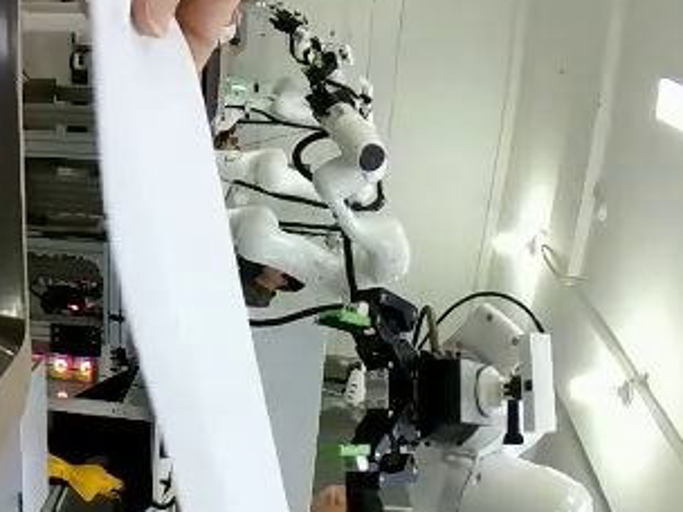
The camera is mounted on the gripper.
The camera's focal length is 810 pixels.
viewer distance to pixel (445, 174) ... 214.2 in
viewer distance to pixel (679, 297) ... 123.7 in
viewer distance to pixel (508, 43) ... 205.5 in
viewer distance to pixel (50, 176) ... 98.5 in
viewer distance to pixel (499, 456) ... 28.8 in
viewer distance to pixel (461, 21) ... 203.2 in
